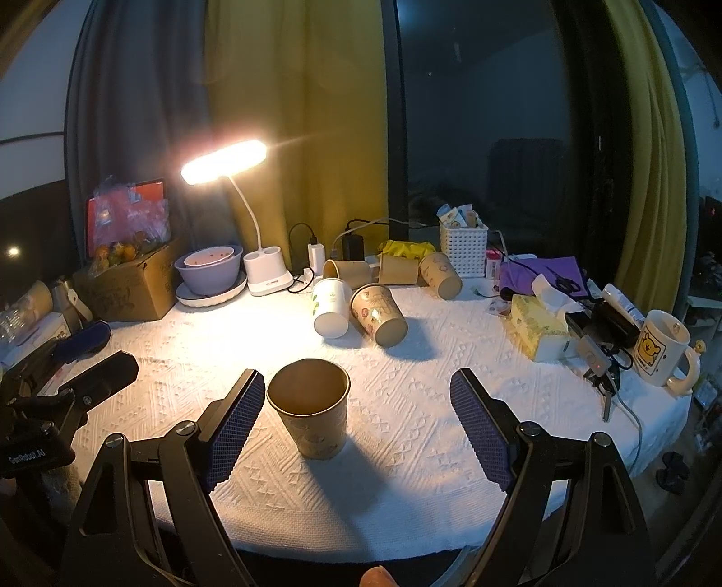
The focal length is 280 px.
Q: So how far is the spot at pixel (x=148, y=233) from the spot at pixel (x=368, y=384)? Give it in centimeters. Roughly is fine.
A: It comes to 59 cm.
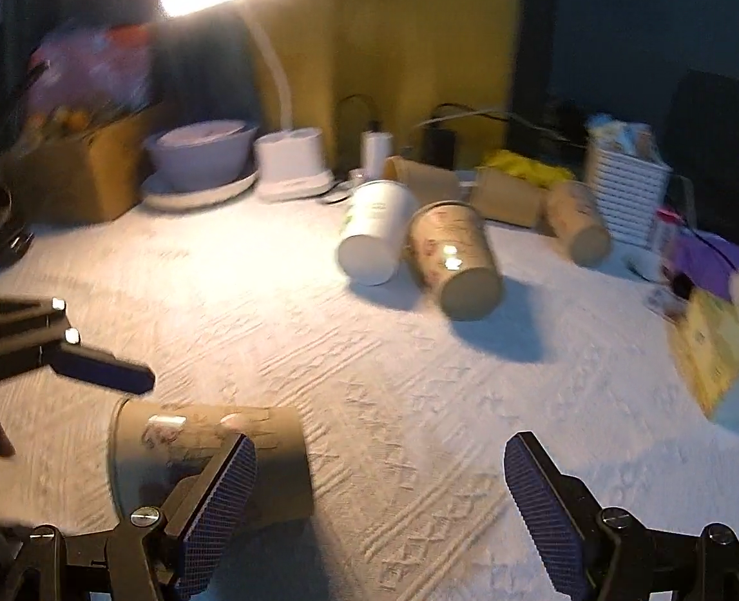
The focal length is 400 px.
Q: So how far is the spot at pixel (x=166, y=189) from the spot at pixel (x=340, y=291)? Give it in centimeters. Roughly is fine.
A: It comes to 35 cm.
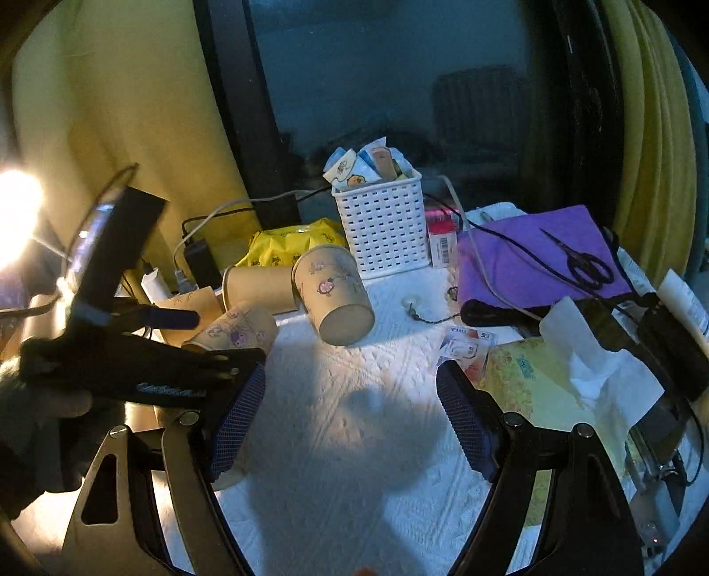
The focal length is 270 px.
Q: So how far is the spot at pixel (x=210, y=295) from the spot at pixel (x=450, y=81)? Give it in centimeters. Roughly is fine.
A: It comes to 56 cm.
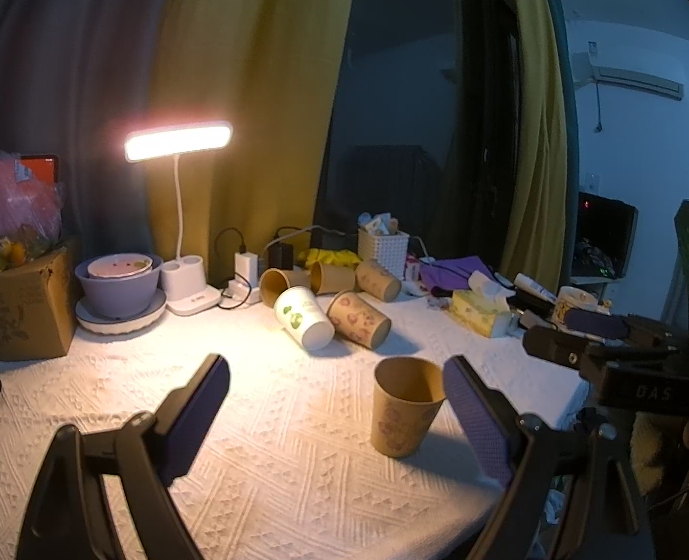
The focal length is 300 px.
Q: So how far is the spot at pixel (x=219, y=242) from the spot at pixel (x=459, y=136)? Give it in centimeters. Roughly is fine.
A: It comes to 113 cm.
